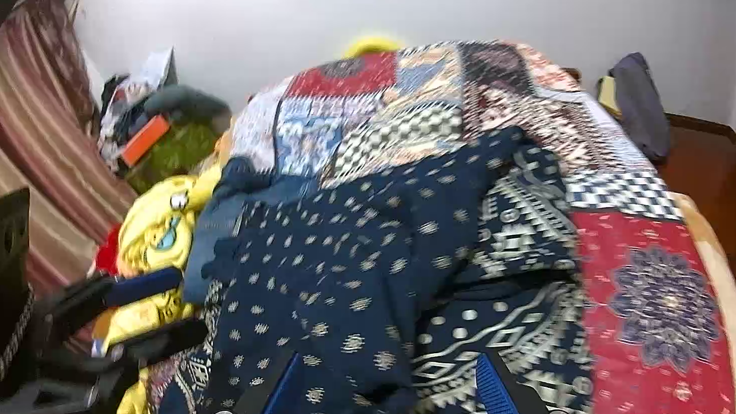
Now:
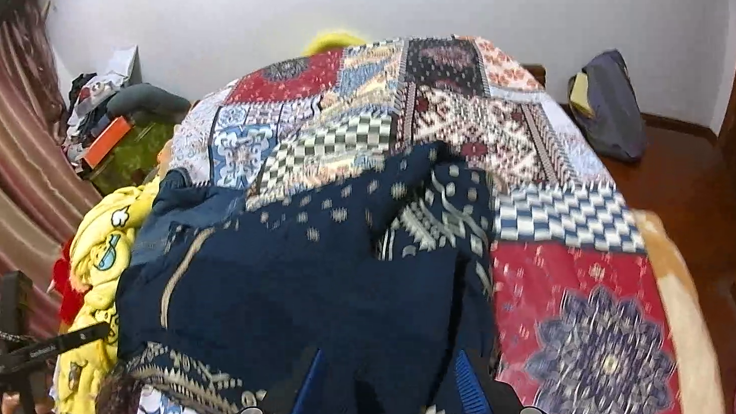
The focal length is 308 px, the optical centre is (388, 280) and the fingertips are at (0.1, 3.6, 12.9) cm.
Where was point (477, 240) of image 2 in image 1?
[561, 204]
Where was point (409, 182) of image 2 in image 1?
[500, 157]
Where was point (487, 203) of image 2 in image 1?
[560, 179]
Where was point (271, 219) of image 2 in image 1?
[375, 186]
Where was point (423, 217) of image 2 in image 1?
[515, 186]
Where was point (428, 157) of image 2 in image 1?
[511, 138]
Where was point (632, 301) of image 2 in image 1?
[680, 256]
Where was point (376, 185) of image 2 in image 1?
[476, 157]
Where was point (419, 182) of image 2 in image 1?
[508, 158]
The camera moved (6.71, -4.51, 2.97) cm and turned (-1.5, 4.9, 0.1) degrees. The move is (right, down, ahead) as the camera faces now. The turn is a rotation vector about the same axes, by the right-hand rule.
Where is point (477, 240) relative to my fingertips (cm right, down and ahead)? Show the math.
Match in image 1: (561, 204)
Lens distortion: too large to triangulate
Estimated depth: about 21.5 cm
Right of the camera: about 6.4 cm
Down from the camera: about -2.9 cm
From the fingertips = (right, down, depth) - fingertips = (6.4, -2.9, 21.5) - (0.1, 3.6, 12.9) = (6.3, -6.5, 8.6) cm
Between the fingers? no
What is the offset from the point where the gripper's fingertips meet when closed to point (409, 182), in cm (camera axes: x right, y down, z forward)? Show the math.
Match in image 1: (500, 157)
Lens distortion: too large to triangulate
Estimated depth: about 23.9 cm
Right of the camera: about 1.7 cm
Down from the camera: about -7.9 cm
From the fingertips = (right, down, depth) - fingertips = (1.7, -7.9, 23.9) - (0.1, 3.6, 12.9) = (1.6, -11.5, 11.0) cm
Between the fingers? no
